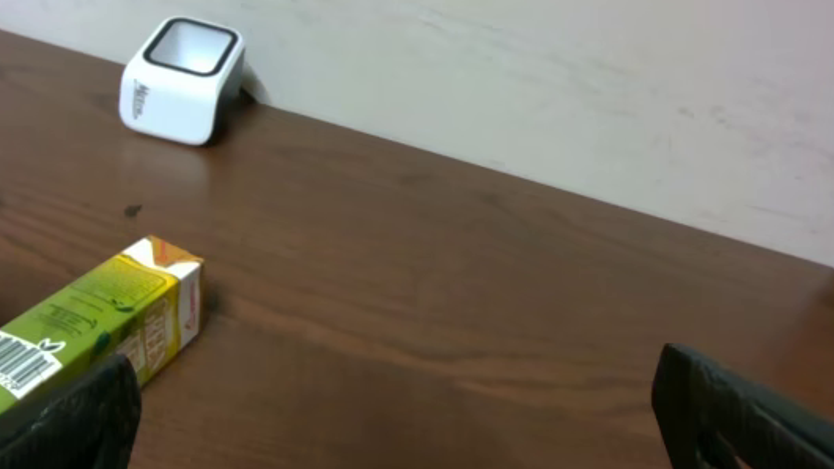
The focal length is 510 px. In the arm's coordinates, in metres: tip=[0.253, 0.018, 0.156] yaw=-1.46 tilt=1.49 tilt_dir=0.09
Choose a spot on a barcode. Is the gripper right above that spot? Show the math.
Barcode: pixel (5, 359)
Where the gripper would land: below the picture
Offset right in the picture ≈ -0.128 m
Offset up in the picture ≈ 0.076 m
Picture right, in the arm's axes = (cos(yaw), sin(yaw)) = (cos(-1.46), sin(-1.46)) = (0.111, -0.994)
Picture up, in the arm's axes = (-sin(yaw), cos(yaw)) = (0.994, 0.111)
Move = offset right × picture right + offset up × picture up = -0.128 × (0.111, -0.994) + 0.076 × (0.994, 0.111) = (0.061, 0.136) m
Target = tip + move = (0.253, 0.018) + (0.061, 0.136) = (0.314, 0.154) m
Distance to move = √(0.061² + 0.136²) = 0.149 m
Lined up (within 0.02 m)? 0.149 ≥ 0.02, so no
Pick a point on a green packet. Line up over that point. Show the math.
Green packet: pixel (128, 312)
Where the gripper would land: below the picture
Offset right in the picture ≈ -0.098 m
Offset up in the picture ≈ 0.112 m
Picture right, in the arm's axes = (cos(yaw), sin(yaw)) = (cos(-1.46), sin(-1.46)) = (0.111, -0.994)
Picture up, in the arm's axes = (-sin(yaw), cos(yaw)) = (0.994, 0.111)
Move = offset right × picture right + offset up × picture up = -0.098 × (0.111, -0.994) + 0.112 × (0.994, 0.111) = (0.100, 0.110) m
Target = tip + move = (0.253, 0.018) + (0.100, 0.110) = (0.353, 0.128) m
Distance to move = √(0.100² + 0.110²) = 0.149 m
Lined up already (within 0.02 m)? 0.149 ≥ 0.02, so no
